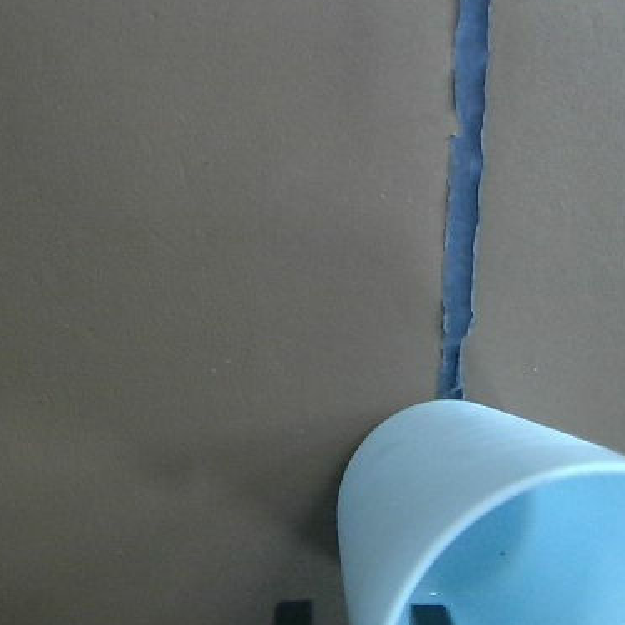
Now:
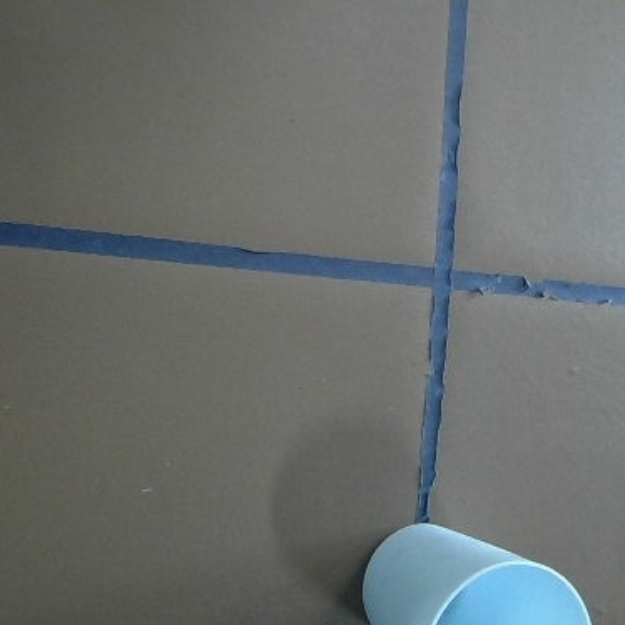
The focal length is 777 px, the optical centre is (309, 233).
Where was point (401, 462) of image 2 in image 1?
[406, 293]
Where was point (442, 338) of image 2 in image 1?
[476, 68]
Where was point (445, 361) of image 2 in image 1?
[484, 112]
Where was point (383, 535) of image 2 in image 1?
[374, 421]
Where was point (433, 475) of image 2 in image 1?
[468, 316]
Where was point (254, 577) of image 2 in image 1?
[140, 490]
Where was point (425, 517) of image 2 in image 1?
[455, 389]
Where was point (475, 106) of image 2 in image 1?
out of view
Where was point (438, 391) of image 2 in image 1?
[473, 166]
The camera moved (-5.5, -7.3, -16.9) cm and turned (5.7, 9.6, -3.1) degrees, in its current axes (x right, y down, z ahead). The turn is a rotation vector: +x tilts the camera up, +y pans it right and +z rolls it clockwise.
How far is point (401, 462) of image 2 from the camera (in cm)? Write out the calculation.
Match in image 1: (406, 293)
Lens distortion: small
With the camera's turn undone = (406, 293) rotated by (-5.7, -9.6, 3.1) degrees = (270, 373)
Disparity in x = 270 − 401 = -131 px
Pixels from centre = 270 − 309 = -39 px
Depth = (focal length × move right − pixels from centre × move ahead) / disparity = (777 × (-5.5) − (-39) × (-16.9)) / (-131) = (-4273.5 − 659.1) / (-131) = -4932.6 / (-131) = 37.7 cm
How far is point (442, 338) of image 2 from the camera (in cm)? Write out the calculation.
Match in image 1: (476, 68)
Lens distortion: small
With the camera's turn undone = (476, 68) rotated by (-5.7, -9.6, 3.1) degrees = (348, 156)
Disparity in y = 156 − 338 = -182 px
Pixels from centre = 156 − 233 = -77 px
Depth = (focal length × move down − pixels from centre × move ahead) / disparity = (777 × (-7.3) − (-77) × (-16.9)) / (-182) = (-5672.1 − 1301.3) / (-182) = -6973.4 / (-182) = 38.3 cm
